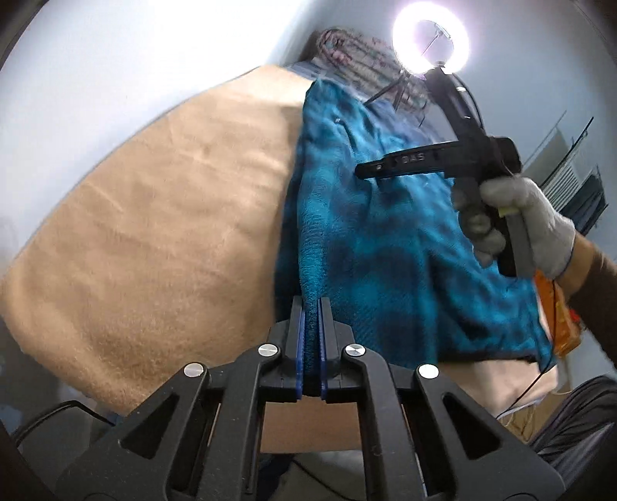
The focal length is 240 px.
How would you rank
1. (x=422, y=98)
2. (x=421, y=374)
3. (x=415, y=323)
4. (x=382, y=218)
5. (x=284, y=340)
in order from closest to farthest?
(x=421, y=374)
(x=284, y=340)
(x=415, y=323)
(x=382, y=218)
(x=422, y=98)

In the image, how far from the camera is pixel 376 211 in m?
0.239

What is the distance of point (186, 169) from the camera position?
0.183 meters

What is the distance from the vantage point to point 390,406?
0.052m

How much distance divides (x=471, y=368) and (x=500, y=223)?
15.1 cm

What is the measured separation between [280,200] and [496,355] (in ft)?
1.011

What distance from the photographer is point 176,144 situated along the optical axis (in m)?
0.196

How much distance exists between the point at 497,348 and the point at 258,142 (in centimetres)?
37.6

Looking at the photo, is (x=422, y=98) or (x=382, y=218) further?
(x=422, y=98)

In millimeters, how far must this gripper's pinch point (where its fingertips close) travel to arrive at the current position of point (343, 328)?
36

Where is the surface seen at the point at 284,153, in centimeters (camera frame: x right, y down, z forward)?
(-2.9, -10.3, 25.7)

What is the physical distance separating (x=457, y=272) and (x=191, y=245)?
27.8cm

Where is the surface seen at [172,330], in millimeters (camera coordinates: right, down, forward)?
(-78, 49, 114)

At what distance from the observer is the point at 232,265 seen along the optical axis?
0.501 feet

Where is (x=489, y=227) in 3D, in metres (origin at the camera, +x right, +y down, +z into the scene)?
(0.159, -0.015, 0.167)

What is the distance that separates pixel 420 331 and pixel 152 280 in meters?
0.202

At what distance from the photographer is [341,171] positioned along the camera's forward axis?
24.2 cm

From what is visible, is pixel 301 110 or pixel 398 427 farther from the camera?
pixel 301 110

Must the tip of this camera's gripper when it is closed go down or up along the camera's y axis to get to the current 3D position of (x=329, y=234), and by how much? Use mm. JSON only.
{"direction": "up", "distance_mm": 43}

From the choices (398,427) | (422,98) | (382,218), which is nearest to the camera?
(398,427)

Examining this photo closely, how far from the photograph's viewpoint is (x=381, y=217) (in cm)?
23.7

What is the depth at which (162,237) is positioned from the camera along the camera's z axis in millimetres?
139

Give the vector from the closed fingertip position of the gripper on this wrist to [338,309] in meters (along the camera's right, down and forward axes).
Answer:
(0.019, 0.009, 0.027)

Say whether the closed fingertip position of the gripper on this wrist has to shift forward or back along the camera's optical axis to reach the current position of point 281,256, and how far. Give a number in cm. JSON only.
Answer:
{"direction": "forward", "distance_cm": 3.9}

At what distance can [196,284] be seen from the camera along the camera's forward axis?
135 mm

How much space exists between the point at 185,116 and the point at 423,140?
63.1 cm

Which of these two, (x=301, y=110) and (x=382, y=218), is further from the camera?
(x=301, y=110)
